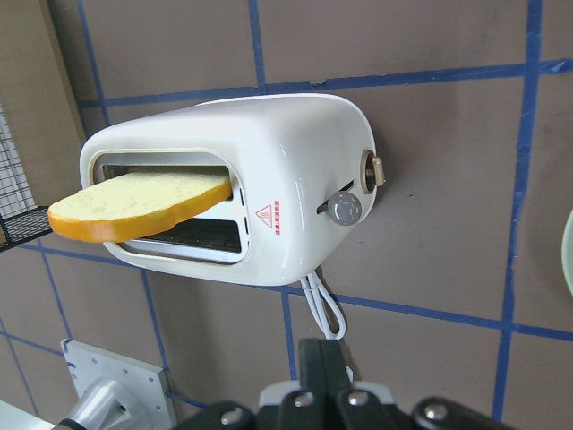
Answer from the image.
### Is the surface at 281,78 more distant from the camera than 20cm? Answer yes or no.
yes

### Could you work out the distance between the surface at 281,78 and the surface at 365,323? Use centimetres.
29cm

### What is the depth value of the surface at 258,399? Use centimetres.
61cm

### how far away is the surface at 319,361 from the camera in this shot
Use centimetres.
14cm

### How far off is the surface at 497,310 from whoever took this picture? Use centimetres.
40cm

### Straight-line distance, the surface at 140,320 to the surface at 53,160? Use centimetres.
28cm

